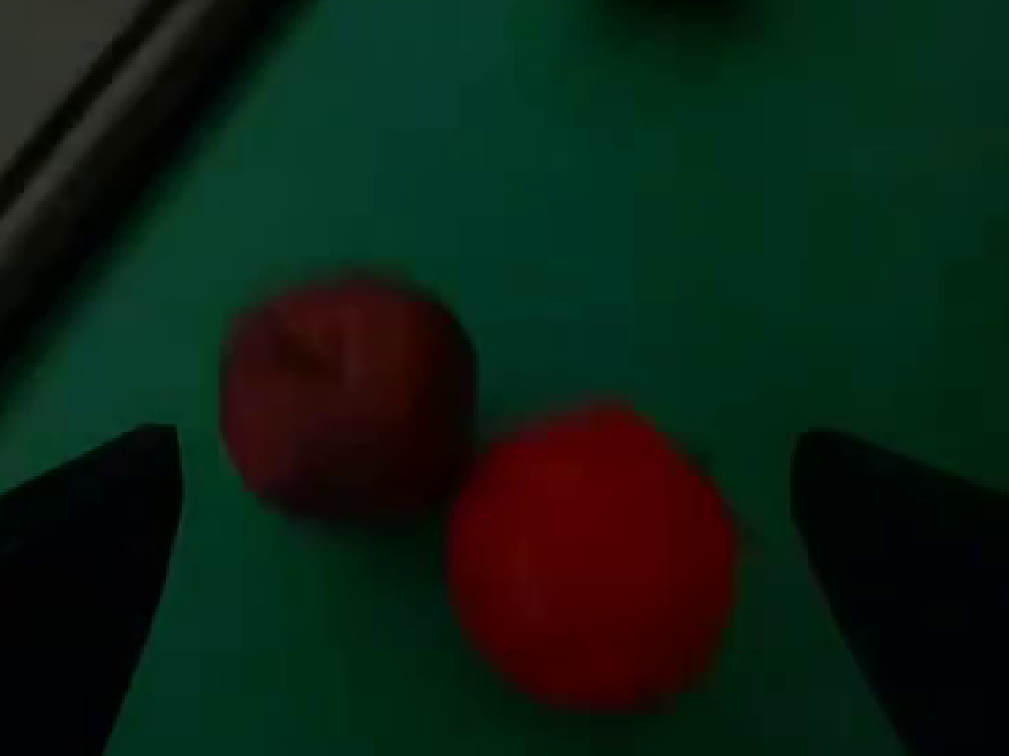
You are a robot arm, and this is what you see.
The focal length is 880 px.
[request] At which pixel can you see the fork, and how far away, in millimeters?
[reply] Can't see any fork.
[request] Locate a maroon apple and estimate the distance from the camera (millimeters).
[reply] (349, 392), 201 mm
